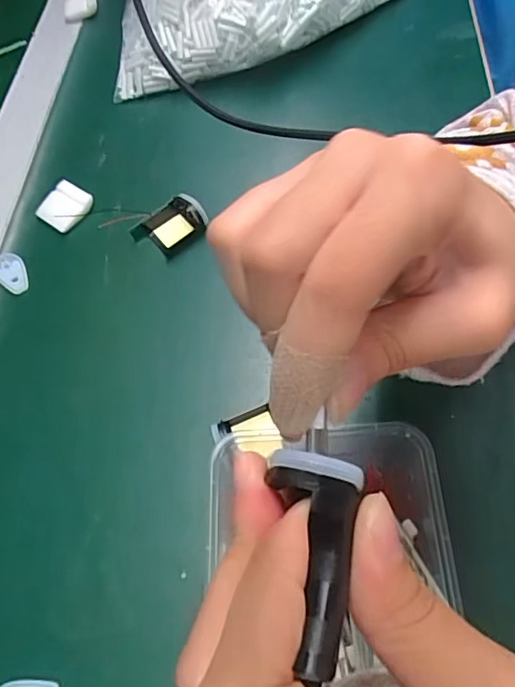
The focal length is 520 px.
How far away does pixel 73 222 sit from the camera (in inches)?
15.99

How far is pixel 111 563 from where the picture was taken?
0.320m

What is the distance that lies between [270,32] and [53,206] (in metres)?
0.232

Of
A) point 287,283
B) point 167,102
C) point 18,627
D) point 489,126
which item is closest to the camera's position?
point 287,283

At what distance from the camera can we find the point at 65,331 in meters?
0.376

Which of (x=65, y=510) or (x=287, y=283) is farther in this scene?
(x=65, y=510)

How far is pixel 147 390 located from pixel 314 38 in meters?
0.349

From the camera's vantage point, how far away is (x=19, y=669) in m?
0.300

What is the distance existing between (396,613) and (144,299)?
0.299m

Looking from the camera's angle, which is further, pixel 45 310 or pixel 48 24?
pixel 48 24

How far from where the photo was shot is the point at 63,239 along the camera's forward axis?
405 mm

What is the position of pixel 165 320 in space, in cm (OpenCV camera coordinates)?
(-6.5, -1.8, 37.2)

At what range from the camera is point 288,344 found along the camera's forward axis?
12.0 cm

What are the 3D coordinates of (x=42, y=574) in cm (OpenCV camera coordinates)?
(-12.0, 12.6, 31.8)

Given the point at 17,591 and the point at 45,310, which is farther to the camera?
the point at 45,310

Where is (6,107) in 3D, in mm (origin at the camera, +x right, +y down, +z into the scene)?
(-235, -222, 469)

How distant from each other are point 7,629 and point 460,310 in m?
0.298

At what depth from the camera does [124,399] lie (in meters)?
0.354

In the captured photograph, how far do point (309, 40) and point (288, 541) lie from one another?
1.530ft

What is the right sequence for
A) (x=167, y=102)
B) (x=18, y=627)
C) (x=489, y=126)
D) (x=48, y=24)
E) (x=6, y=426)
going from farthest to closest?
(x=48, y=24) > (x=167, y=102) > (x=6, y=426) > (x=18, y=627) > (x=489, y=126)

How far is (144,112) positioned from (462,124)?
29.2 cm

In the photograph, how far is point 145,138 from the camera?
0.451 metres

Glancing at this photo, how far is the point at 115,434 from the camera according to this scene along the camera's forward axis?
34.6 centimetres
